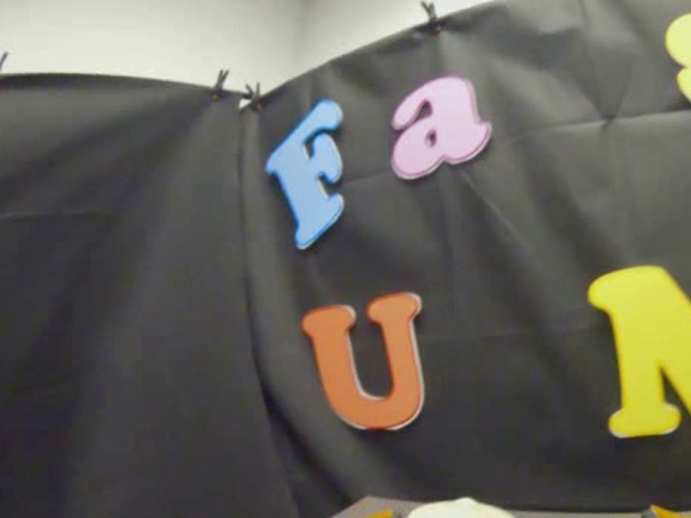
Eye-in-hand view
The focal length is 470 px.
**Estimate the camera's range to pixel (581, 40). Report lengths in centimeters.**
Looks like 72.4 cm.

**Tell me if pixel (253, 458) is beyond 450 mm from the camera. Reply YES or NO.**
YES

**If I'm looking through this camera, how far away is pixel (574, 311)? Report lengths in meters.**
Its depth is about 0.700 m.

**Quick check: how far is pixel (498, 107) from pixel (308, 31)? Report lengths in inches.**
Roughly 38.3 in in a straight line.

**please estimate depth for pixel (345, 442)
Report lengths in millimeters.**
Depth: 997 mm.

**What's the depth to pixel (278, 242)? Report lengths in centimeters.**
116.8 cm from the camera.

